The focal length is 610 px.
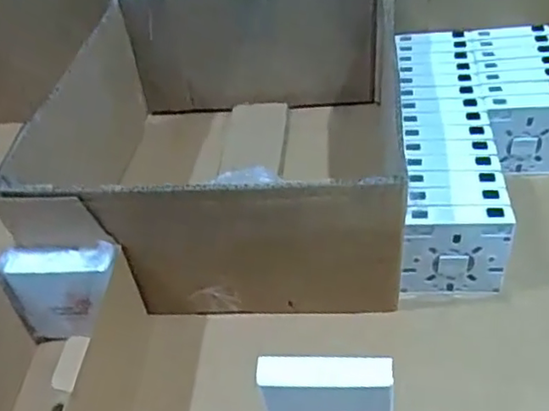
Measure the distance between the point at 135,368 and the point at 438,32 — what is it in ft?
1.583

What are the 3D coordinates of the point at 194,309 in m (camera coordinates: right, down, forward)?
(-0.070, 0.092, 0.541)

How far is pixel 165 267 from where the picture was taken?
500mm

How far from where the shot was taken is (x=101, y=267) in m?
0.462

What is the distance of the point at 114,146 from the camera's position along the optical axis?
702 millimetres

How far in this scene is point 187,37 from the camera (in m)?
0.691

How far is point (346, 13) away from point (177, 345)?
393mm

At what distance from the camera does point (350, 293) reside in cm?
50.8

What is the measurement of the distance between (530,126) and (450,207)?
0.546ft

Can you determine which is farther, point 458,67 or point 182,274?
point 458,67

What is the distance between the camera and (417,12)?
67.2 centimetres

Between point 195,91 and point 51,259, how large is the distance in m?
0.325

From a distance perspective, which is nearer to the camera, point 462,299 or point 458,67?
point 462,299

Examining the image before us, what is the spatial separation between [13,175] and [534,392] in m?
0.428

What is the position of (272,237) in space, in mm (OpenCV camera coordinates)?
(-1, 25, 480)

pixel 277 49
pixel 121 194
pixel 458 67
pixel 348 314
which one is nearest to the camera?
pixel 121 194

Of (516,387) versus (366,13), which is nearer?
(516,387)

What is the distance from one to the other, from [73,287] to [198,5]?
1.124 feet

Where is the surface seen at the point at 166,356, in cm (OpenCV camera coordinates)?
(-9.2, 12.9, 52.6)

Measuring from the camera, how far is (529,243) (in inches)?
22.48

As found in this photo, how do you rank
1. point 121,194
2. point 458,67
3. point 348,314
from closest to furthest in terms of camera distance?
point 121,194, point 348,314, point 458,67

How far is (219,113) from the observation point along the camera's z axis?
2.498 feet

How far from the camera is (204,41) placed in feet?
2.273
